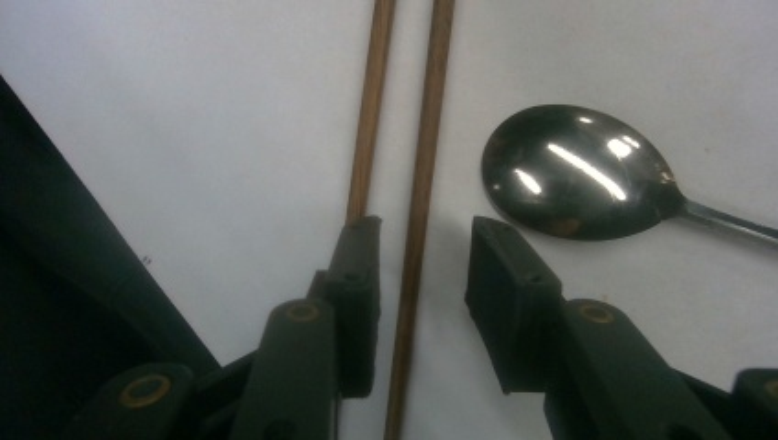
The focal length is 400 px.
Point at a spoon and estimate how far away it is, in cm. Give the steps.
Position in the image: (578, 178)
Opposite edges: (628, 235), (631, 128)
Size in the image = √((631 - 628)² + (235 - 128)²) = 107 px
True size ≈ 3.1 cm
Distance from the camera = focal length × true size / size in the image = 400 × 3.1 / 107 = 11.6 cm
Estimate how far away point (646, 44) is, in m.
0.114
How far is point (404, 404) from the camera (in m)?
0.123
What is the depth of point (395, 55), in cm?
12.1
